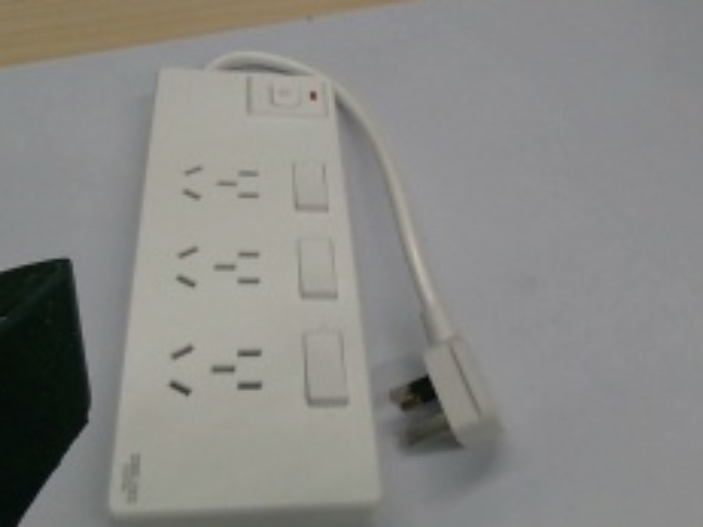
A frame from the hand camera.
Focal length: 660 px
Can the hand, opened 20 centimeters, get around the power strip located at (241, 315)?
yep
